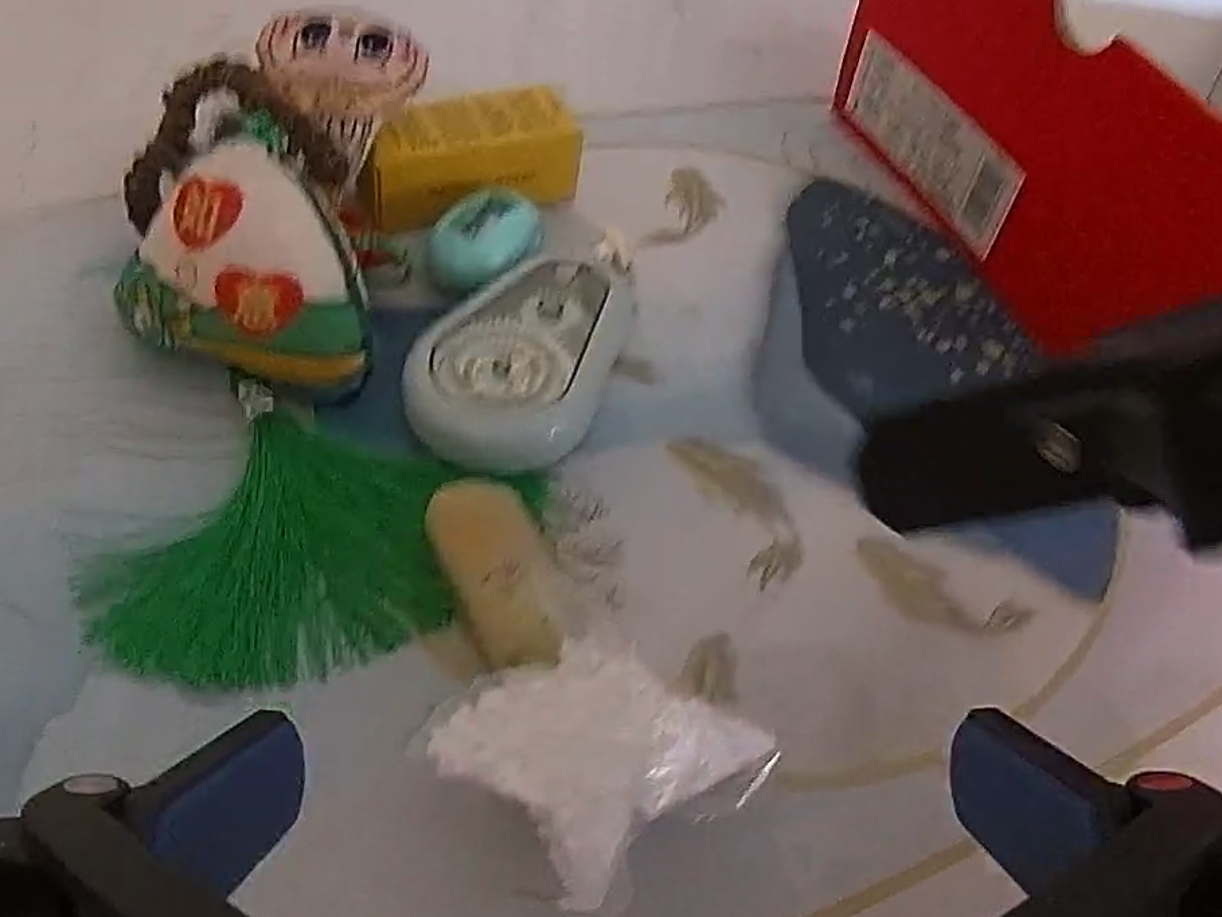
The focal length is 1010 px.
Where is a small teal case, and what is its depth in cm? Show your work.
Position in the image: (481, 238)
Opposite edges: (422, 273), (534, 204)
Span in pixels = √((534 - 422)² + (273 - 204)²) = 132 px
True span ≈ 4.1 cm
Distance = focal length · true span / span in pixels = 1010 · 4.1 / 132 = 31.4 cm
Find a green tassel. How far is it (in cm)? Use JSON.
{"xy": [242, 270], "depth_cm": 23.8}
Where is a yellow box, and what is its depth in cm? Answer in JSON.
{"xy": [477, 149], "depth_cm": 30.9}
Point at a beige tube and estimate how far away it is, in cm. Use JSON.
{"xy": [494, 570], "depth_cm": 22.6}
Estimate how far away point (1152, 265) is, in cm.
27.7
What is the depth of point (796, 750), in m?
0.227
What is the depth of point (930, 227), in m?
0.368
